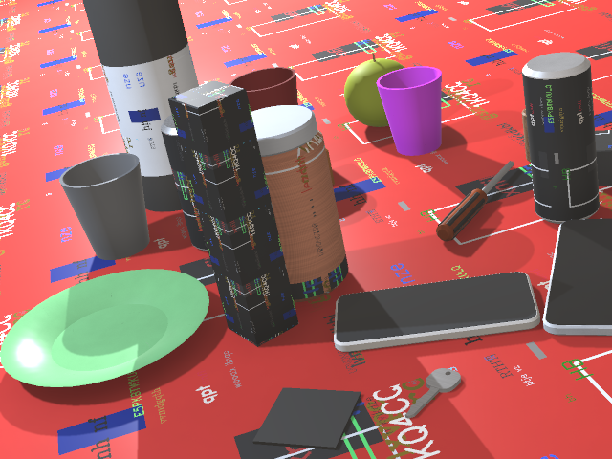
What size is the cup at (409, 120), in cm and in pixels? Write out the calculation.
Real span ≈ 9.3 cm
Edge pixels: (409, 67), (409, 155)
Span in the image = 155 − 67 = 88 px
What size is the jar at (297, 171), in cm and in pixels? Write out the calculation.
Real span ≈ 15.3 cm
Edge pixels: (282, 105), (325, 294)
Span in the image = √((325 − 282)² + (294 − 105)²) = 194 px
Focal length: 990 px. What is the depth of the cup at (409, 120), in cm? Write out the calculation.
Depth = focal length × real span / span in the image = 990 × 9.3 / 88 = 104.6 cm
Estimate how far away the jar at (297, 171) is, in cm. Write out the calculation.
Depth = focal length × real span / span in the image = 990 × 15.3 / 194 = 78.1 cm
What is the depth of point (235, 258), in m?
0.711
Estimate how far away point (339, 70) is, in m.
1.313
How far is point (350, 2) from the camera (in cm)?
162.6
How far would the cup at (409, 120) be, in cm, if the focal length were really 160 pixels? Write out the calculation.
Depth = focal length × real span / span in the image = 160 × 9.3 / 88 = 16.9 cm
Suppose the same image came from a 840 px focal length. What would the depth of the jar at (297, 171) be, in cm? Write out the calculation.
Depth = focal length × real span / span in the image = 840 × 15.3 / 194 = 66.2 cm
